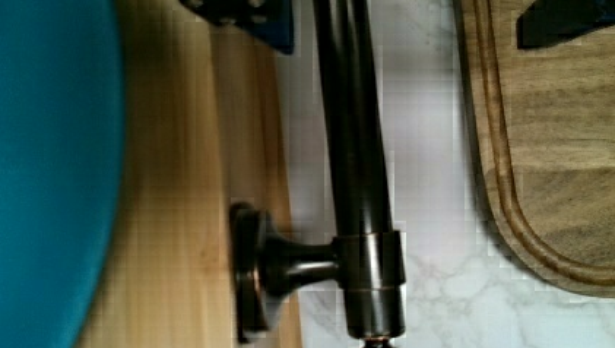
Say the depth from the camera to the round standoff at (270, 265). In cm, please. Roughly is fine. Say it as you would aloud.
Sixteen centimetres.
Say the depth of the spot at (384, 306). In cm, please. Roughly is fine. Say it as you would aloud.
Sixteen centimetres.
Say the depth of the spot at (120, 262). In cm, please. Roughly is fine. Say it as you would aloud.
Thirteen centimetres.
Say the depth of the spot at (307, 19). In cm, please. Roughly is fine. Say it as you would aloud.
Twenty-seven centimetres.
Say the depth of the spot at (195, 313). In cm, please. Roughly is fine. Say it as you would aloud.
Twelve centimetres.
